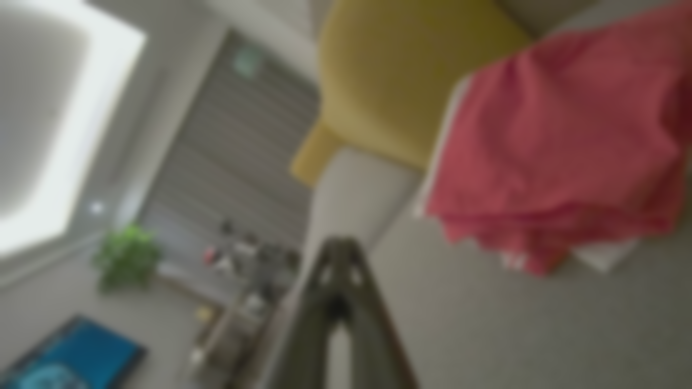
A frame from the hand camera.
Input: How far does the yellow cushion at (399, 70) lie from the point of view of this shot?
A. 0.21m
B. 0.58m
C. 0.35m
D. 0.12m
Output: B. 0.58m
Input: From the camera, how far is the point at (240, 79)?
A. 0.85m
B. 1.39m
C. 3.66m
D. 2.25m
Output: C. 3.66m
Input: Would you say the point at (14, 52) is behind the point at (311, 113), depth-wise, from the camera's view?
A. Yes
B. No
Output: B. No
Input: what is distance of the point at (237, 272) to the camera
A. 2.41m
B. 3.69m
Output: B. 3.69m
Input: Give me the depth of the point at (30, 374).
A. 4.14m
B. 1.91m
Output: B. 1.91m
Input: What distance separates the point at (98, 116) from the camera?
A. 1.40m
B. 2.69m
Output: B. 2.69m
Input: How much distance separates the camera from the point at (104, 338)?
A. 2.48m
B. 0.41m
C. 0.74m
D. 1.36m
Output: A. 2.48m
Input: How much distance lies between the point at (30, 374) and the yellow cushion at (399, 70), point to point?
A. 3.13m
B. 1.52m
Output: A. 3.13m
